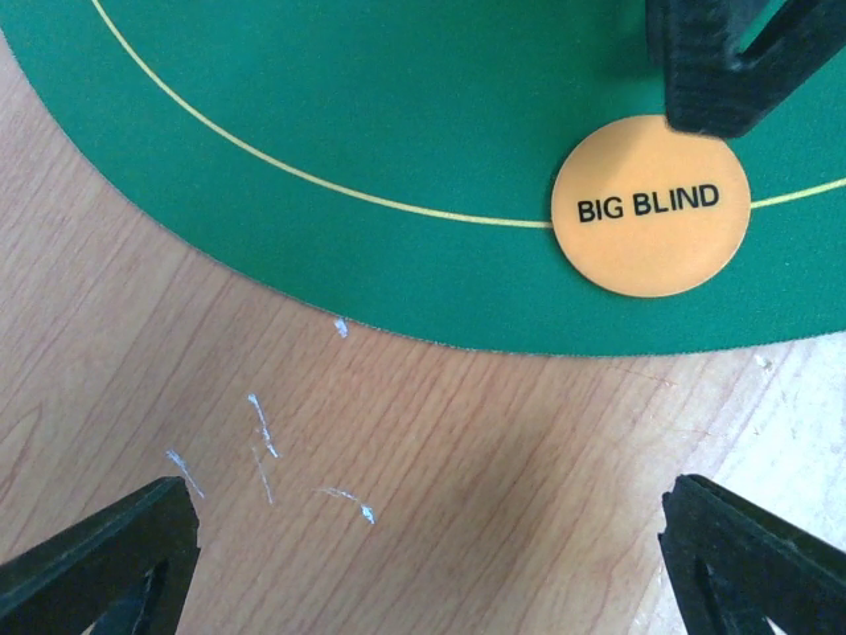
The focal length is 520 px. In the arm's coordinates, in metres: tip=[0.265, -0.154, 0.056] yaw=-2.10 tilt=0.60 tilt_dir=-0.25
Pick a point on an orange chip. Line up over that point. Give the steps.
Orange chip: pixel (651, 199)
Going straight down, the gripper lands at: (458, 469)
Gap right in the image: about 0.051 m
Gap up in the image: about 0.071 m
Image right, in the arm's axes = (cos(yaw), sin(yaw)) = (cos(-2.10), sin(-2.10)) = (-0.505, -0.863)
Image up, in the arm's axes = (-sin(yaw), cos(yaw)) = (0.863, -0.505)
Move = gap right * image right + gap up * image up = 0.051 * (-0.505, -0.863) + 0.071 * (0.863, -0.505) = (0.036, -0.080) m
Target = tip + move = (0.265, -0.154) + (0.036, -0.080) = (0.301, -0.234) m
Length of the move = sqrt(0.036^2 + (-0.080)^2) = 0.088 m
Already lined up (within 0.02 m)? 0.088 >= 0.02, so no
